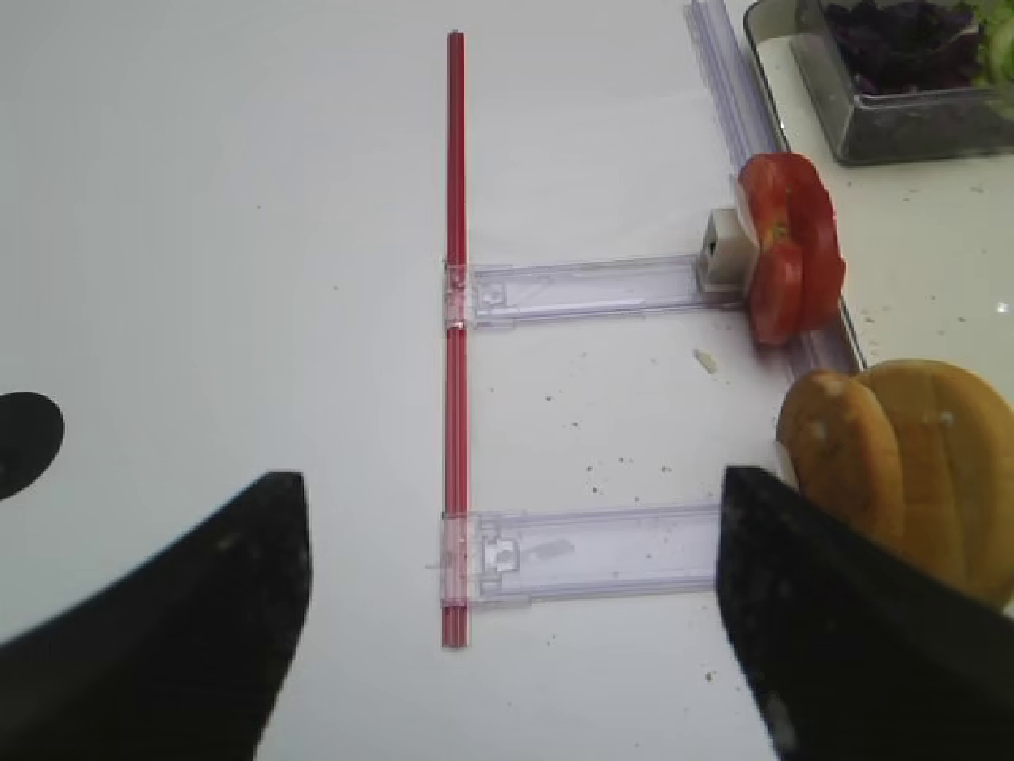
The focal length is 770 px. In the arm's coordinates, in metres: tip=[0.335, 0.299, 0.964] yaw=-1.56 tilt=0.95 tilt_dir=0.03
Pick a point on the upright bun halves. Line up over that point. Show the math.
Upright bun halves: at (911, 468)
Going straight down, the gripper lands at: (529, 719)
Offset right in the image ~ 0.135 m
Offset up in the image ~ 0.068 m
Image right, in the arm's axes = (cos(yaw), sin(yaw)) = (cos(-1.56), sin(-1.56)) = (0.011, -1.000)
Image up, in the arm's axes = (-sin(yaw), cos(yaw)) = (1.000, 0.011)
Move = offset right * image right + offset up * image up = 0.135 * (0.011, -1.000) + 0.068 * (1.000, 0.011) = (0.069, -0.134) m
Goal = tip + move = (0.335, 0.299) + (0.069, -0.134) = (0.404, 0.165) m
Length of the move = sqrt(0.069**2 + (-0.134)**2) = 0.151 m
Lined up before the move (within 0.02 m)? 0.151 >= 0.02, so no
